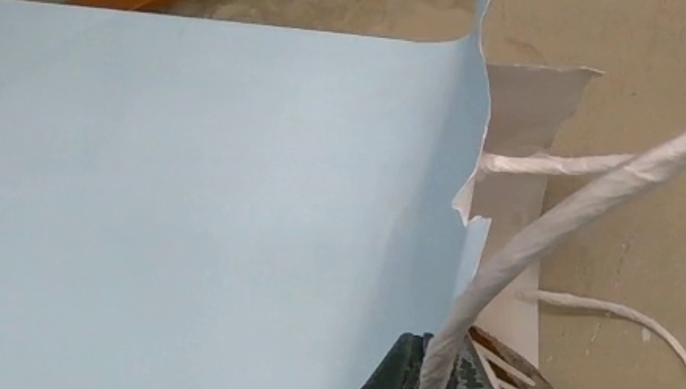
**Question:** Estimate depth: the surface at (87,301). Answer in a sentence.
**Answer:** The surface at (87,301) is at a depth of 13 in.

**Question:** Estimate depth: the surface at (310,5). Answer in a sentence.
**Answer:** The surface at (310,5) is at a depth of 15 in.

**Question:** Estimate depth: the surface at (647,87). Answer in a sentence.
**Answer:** The surface at (647,87) is at a depth of 15 in.

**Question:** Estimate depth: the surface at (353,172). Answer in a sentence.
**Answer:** The surface at (353,172) is at a depth of 13 in.

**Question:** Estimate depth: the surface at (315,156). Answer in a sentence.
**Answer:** The surface at (315,156) is at a depth of 13 in.

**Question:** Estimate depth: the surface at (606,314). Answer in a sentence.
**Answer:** The surface at (606,314) is at a depth of 13 in.

